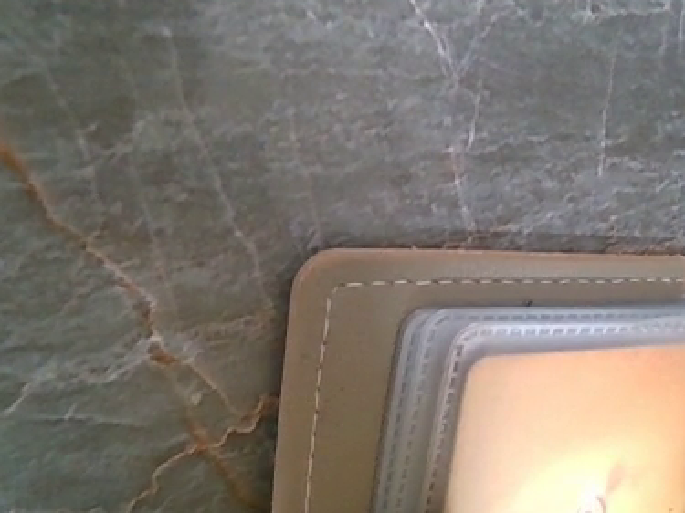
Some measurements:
The depth of the tan-orange plastic card at (x=614, y=422) is 9.5 cm.
Depth comparison of the spot at (x=636, y=409) and the spot at (x=161, y=22): the farther is the spot at (x=636, y=409).
Taking the spot at (x=75, y=41) as the reference, the spot at (x=569, y=125) is farther away by 2.0 cm.
The camera sees the open grey-olive bifold card holder at (x=327, y=402) at a depth of 8.4 cm.
